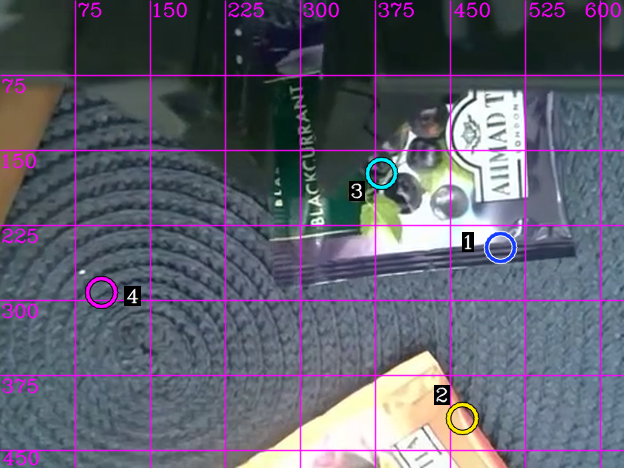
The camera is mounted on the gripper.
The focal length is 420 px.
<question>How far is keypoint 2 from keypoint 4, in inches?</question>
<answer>4.0 in.</answer>
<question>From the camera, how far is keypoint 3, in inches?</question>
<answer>3.9 in.</answer>
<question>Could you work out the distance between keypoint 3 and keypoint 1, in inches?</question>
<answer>1.4 in.</answer>
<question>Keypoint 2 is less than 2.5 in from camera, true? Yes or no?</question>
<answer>No.</answer>
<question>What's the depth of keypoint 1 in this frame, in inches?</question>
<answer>4.0 in.</answer>
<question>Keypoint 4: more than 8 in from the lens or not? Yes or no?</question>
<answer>No.</answer>
